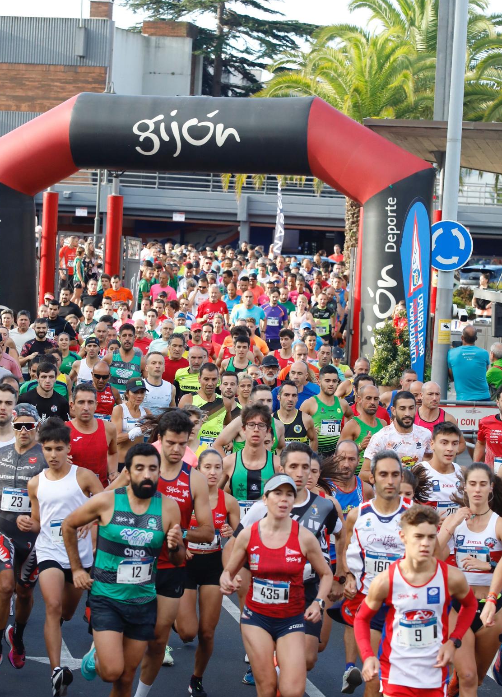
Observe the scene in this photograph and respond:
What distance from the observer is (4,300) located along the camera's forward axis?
56.1 ft

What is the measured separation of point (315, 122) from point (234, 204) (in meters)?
26.0

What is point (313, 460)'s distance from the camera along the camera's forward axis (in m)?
7.58

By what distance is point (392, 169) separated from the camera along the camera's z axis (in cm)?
1525

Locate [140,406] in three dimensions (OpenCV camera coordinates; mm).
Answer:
(-1100, 580, 10988)

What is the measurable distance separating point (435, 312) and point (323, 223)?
27967 mm

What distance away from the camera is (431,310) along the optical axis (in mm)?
18857

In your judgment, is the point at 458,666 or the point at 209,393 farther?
the point at 209,393

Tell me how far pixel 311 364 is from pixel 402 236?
275 cm

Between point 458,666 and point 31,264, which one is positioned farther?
point 31,264

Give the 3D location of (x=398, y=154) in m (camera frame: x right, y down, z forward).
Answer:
(2.04, -2.69, 15.47)

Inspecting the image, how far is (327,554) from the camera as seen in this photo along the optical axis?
7.40 metres

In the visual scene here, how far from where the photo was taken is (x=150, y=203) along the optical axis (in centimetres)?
4158

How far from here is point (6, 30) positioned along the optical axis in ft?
157

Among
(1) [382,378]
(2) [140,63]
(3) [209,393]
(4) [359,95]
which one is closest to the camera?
(3) [209,393]

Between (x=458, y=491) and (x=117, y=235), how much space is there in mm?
13812

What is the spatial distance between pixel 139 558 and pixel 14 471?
1765 mm

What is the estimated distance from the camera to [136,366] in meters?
12.4

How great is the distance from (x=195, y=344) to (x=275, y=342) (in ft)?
11.7

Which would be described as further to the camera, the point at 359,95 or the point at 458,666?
the point at 359,95

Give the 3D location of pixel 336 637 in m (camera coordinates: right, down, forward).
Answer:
(0.69, 2.33, 8.90)

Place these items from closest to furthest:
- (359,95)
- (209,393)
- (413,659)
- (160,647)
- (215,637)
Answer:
1. (413,659)
2. (160,647)
3. (215,637)
4. (209,393)
5. (359,95)

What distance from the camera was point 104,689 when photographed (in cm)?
723
